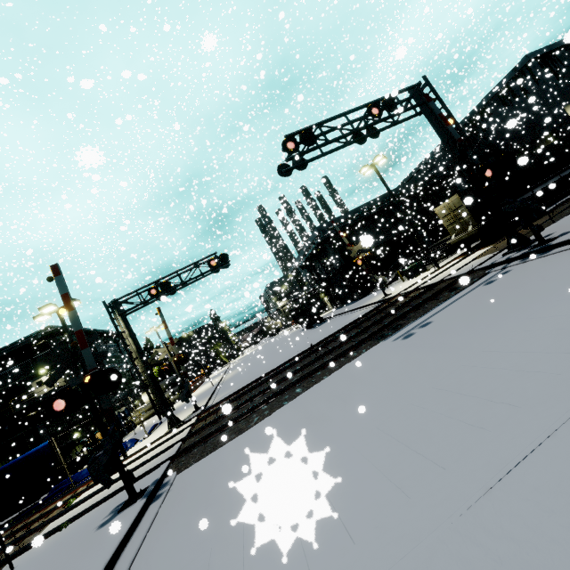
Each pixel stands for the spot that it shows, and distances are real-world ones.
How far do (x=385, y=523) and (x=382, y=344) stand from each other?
8.02 m

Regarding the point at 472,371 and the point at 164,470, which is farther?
the point at 164,470

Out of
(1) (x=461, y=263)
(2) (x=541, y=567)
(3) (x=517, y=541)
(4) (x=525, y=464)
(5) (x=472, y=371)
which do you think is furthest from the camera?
(1) (x=461, y=263)

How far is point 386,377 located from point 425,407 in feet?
7.76

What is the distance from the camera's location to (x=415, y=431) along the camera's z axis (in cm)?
460

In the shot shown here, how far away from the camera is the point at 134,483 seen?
9914 mm

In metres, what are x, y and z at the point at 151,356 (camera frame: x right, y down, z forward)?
(-8.68, 4.67, 18.58)

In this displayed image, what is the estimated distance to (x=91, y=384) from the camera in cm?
827

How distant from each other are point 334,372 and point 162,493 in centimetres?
647

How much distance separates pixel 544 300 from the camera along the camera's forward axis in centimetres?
671

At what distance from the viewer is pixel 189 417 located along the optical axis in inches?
717

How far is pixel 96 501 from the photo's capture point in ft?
31.8

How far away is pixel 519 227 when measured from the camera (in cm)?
1956

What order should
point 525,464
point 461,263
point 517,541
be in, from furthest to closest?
1. point 461,263
2. point 525,464
3. point 517,541

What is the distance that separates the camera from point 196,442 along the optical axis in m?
10.5

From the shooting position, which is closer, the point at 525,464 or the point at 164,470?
the point at 525,464

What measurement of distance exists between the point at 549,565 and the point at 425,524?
107 cm

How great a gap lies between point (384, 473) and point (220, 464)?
18.3 ft

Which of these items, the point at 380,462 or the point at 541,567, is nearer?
the point at 541,567

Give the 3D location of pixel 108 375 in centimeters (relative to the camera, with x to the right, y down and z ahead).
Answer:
(-527, 269, 849)

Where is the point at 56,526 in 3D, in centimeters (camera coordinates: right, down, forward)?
(-751, 795, 937)

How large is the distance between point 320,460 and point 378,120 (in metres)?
14.5

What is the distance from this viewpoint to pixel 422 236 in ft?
128
